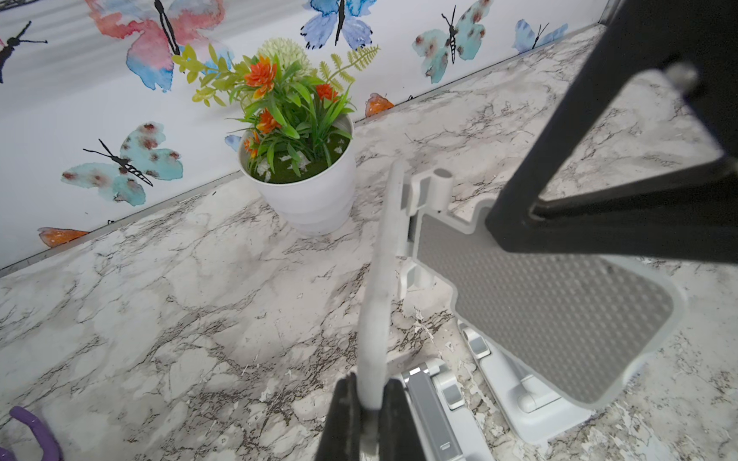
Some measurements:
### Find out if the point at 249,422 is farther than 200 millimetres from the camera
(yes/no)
Yes

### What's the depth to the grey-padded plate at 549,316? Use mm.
About 86 millimetres

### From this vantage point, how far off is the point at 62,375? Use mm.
About 320 millimetres

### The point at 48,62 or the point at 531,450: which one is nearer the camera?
The point at 531,450

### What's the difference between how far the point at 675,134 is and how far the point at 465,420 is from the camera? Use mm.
About 153 millimetres

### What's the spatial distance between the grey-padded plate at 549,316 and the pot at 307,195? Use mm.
About 246 millimetres

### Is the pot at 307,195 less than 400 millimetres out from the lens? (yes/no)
Yes

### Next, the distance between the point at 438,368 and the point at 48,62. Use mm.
About 510 millimetres

